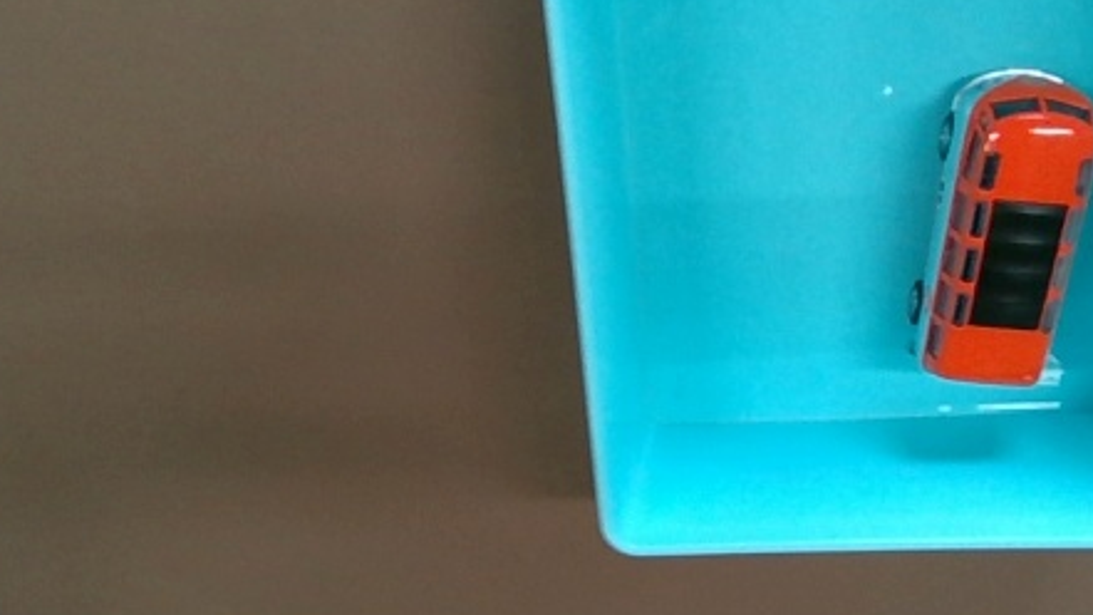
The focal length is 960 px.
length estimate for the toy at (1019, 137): 123 millimetres
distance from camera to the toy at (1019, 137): 354 millimetres
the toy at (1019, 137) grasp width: 52 millimetres
